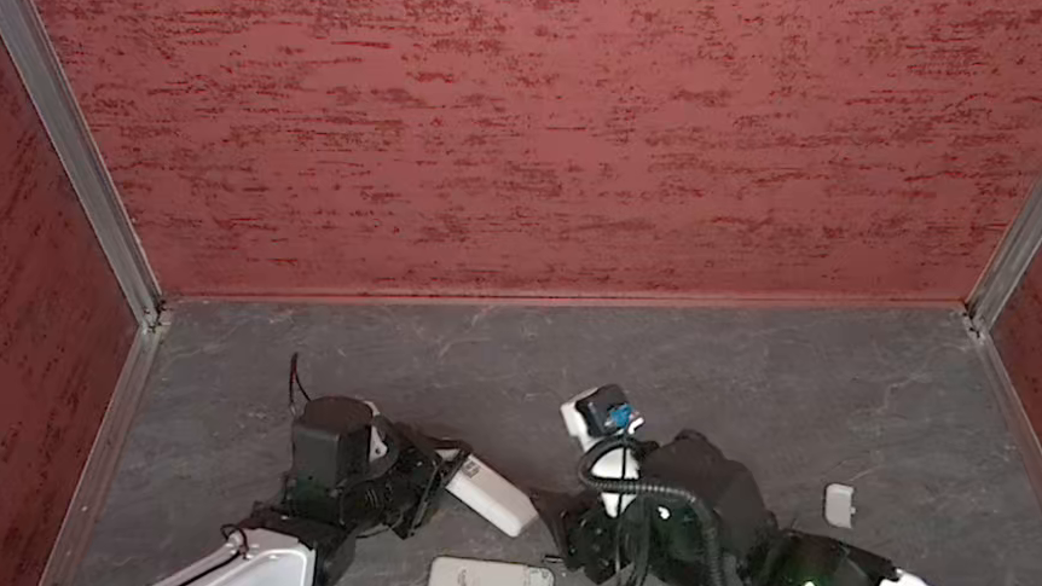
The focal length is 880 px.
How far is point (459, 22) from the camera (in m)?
0.947
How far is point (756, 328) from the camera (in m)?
1.220
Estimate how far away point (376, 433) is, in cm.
74.7
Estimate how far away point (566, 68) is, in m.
0.979
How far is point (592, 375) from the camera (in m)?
1.166
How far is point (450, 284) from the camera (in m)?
1.260
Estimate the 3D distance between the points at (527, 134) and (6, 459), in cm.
68.9
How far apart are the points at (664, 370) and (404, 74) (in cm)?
49.6
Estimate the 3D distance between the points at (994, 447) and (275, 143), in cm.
96.5
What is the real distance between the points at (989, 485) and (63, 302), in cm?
113.9
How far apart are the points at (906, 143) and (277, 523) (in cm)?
86.4
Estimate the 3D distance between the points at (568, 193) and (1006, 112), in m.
0.532
